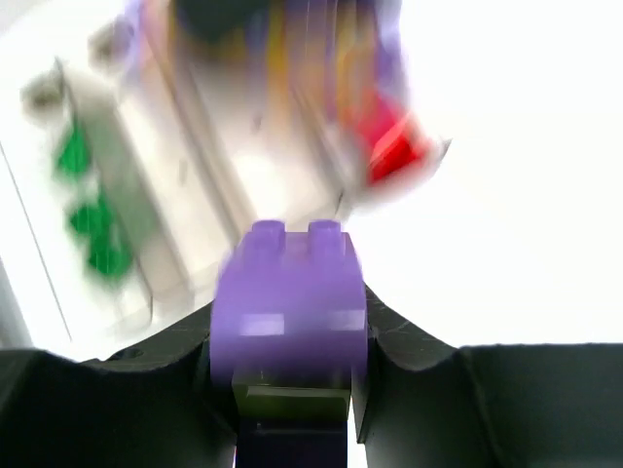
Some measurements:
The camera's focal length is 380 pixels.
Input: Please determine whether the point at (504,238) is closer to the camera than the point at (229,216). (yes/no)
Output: Yes.
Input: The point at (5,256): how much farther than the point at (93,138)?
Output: About 69 millimetres.
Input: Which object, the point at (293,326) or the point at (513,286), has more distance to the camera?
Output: The point at (513,286).
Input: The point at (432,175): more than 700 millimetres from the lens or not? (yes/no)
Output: No.
